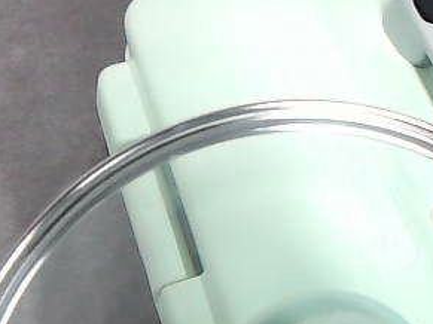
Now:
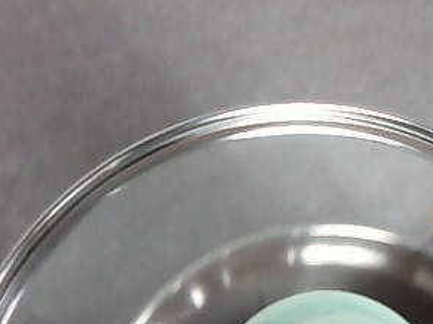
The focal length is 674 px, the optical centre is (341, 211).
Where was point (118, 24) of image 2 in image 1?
out of view
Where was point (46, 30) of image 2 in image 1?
out of view
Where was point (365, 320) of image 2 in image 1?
moved
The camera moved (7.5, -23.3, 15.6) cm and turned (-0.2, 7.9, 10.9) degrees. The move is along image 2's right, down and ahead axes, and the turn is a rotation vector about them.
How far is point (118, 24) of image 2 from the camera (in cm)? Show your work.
Match in image 1: out of view, so can't triangulate
Depth by eye ~ 44.9 cm
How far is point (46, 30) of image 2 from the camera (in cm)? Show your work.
Match in image 1: out of view, so can't triangulate
Depth by eye ~ 43.8 cm
